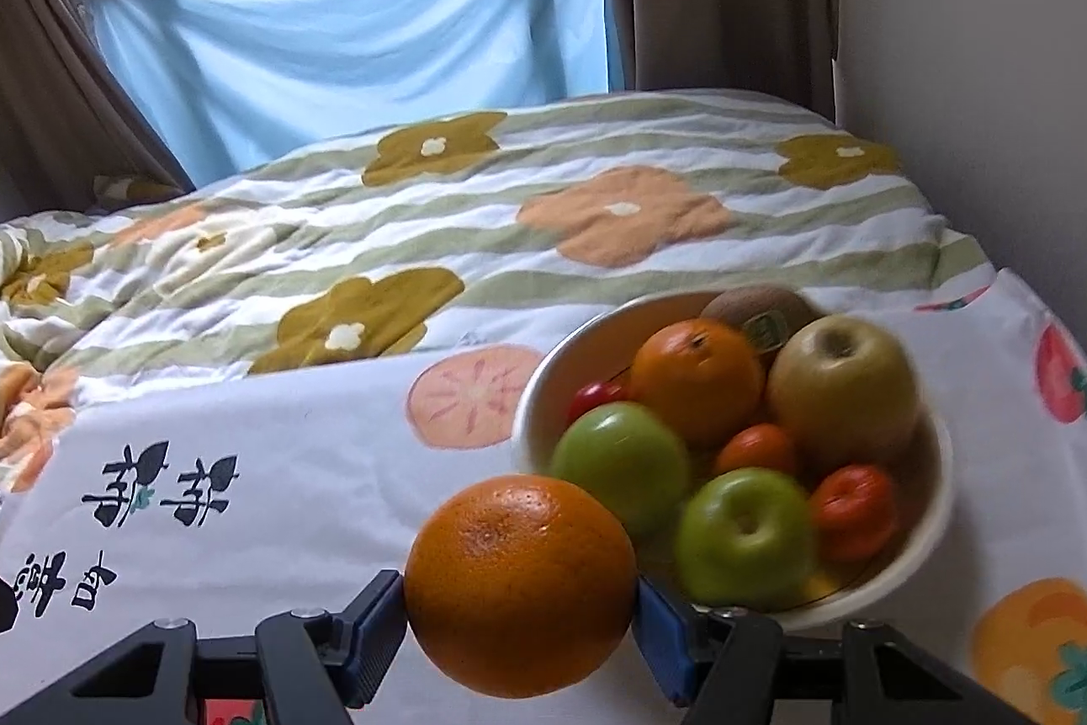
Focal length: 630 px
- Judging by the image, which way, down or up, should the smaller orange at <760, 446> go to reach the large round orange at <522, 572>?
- Down
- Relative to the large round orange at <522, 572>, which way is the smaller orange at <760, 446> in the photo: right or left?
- Right
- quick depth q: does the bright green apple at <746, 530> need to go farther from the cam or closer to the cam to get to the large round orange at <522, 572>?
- Closer
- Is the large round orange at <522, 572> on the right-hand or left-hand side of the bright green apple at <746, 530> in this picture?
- Left
